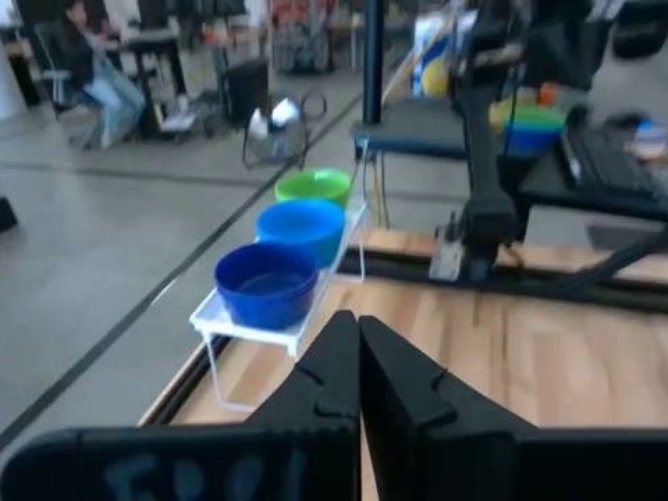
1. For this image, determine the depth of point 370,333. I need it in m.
0.094 meters or so.
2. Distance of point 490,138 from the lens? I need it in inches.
The camera is 29.2 inches from point 490,138.
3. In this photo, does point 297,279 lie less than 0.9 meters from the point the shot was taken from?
yes
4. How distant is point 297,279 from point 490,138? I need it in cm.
~41.4 centimeters
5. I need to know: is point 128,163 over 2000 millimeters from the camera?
yes
